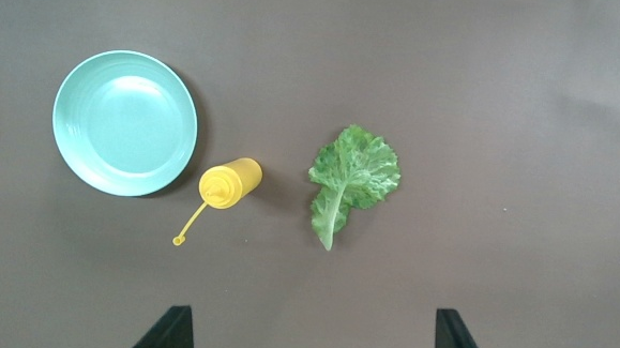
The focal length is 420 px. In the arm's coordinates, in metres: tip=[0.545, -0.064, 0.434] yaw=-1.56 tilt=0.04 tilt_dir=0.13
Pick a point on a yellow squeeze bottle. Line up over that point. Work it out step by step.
Yellow squeeze bottle: pixel (227, 182)
Spot straight below the gripper: (336, 188)
Error right in the image ≈ -0.116 m
Error up in the image ≈ 0.024 m
Image right, in the arm's axes = (cos(yaw), sin(yaw)) = (cos(-1.56), sin(-1.56)) = (0.011, -1.000)
Image up, in the arm's axes = (-sin(yaw), cos(yaw)) = (1.000, 0.011)
Move = error right × image right + error up × image up = -0.116 × (0.011, -1.000) + 0.024 × (1.000, 0.011) = (0.023, 0.116) m
New position = tip + move = (0.545, -0.064) + (0.023, 0.116) = (0.568, 0.052) m
Length of the move = √(0.023² + 0.116²) = 0.118 m
Lined up to begin with (within 0.02 m)? 0.118 ≥ 0.02, so no
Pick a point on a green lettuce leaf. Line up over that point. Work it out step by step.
Green lettuce leaf: pixel (356, 168)
Spot straight below the gripper: (336, 188)
Error right in the image ≈ 0.027 m
Error up in the image ≈ 0.027 m
Image right, in the arm's axes = (cos(yaw), sin(yaw)) = (cos(-1.56), sin(-1.56)) = (0.011, -1.000)
Image up, in the arm's axes = (-sin(yaw), cos(yaw)) = (1.000, 0.011)
Move = error right × image right + error up × image up = 0.027 × (0.011, -1.000) + 0.027 × (1.000, 0.011) = (0.027, -0.027) m
New position = tip + move = (0.545, -0.064) + (0.027, -0.027) = (0.572, -0.091) m
Length of the move = √(0.027² + (-0.027)²) = 0.038 m
Lined up to begin with (within 0.02 m)? 0.038 ≥ 0.02, so no
